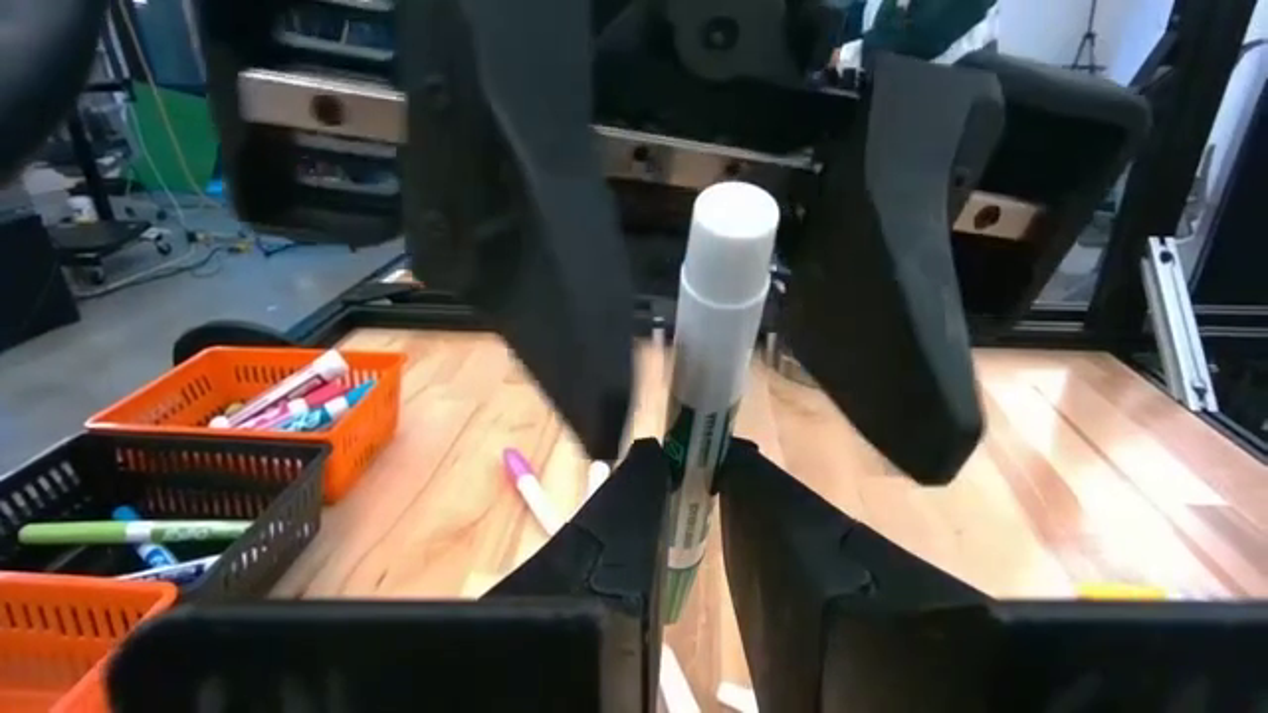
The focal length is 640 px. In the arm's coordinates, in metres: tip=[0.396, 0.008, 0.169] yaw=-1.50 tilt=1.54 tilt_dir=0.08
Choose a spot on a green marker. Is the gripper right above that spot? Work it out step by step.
Green marker: pixel (712, 357)
Going straight down, the gripper lands at: (697, 483)
Error right in the picture ≈ 0.002 m
Error up in the picture ≈ -0.012 m (measured parallel to the ground, though from here the point appears above the landing spot)
Picture right, in the arm's axes = (cos(yaw), sin(yaw)) = (cos(-1.50), sin(-1.50)) = (0.071, -0.997)
Picture up, in the arm's axes = (-sin(yaw), cos(yaw)) = (0.997, 0.071)
Move = error right · picture right + error up · picture up = 0.002 · (0.071, -0.997) + (-0.012) · (0.997, 0.071) = (-0.012, -0.003) m
Goal = tip + move = (0.396, 0.008) + (-0.012, -0.003) = (0.384, 0.005) m
Distance to move = √((-0.012)² + (-0.003)²) = 0.012 m
Lined up (within 0.02 m)? 0.012 < 0.02, so yes
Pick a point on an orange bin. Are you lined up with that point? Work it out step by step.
Orange bin: pixel (268, 405)
Going straight down, the gripper lands at: (697, 483)
Error right in the picture ≈ -0.263 m
Error up in the picture ≈ 0.284 m
Picture right, in the arm's axes = (cos(yaw), sin(yaw)) = (cos(-1.50), sin(-1.50)) = (0.071, -0.997)
Picture up, in the arm's axes = (-sin(yaw), cos(yaw)) = (0.997, 0.071)
Move = error right · picture right + error up · picture up = -0.263 · (0.071, -0.997) + 0.284 · (0.997, 0.071) = (0.264, 0.282) m
Goal = tip + move = (0.396, 0.008) + (0.264, 0.282) = (0.660, 0.290) m
Distance to move = √(0.264² + 0.282²) = 0.386 m
Lined up (within 0.02 m)? 0.386 ≥ 0.02, so no
